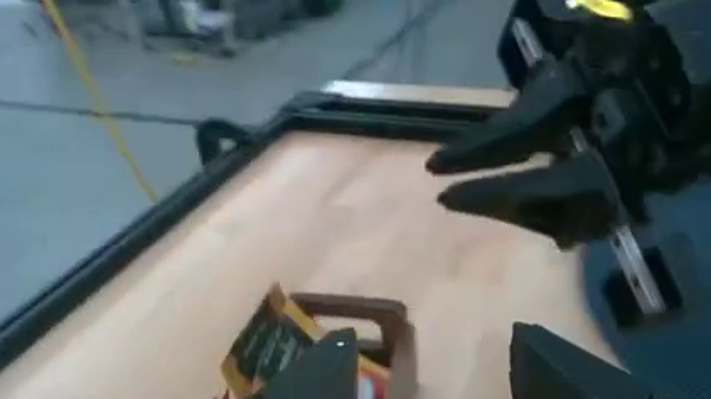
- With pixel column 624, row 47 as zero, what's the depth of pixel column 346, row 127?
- Roughly 0.41 metres.
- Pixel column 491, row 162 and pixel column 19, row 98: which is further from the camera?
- The farther one is pixel column 19, row 98.
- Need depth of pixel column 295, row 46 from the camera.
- Somewhere near 4.19 metres.
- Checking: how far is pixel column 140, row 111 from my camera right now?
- Its depth is about 3.26 metres.
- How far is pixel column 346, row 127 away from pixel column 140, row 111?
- It's about 2.91 metres.
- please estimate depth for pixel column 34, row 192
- Estimated at 2.48 metres.
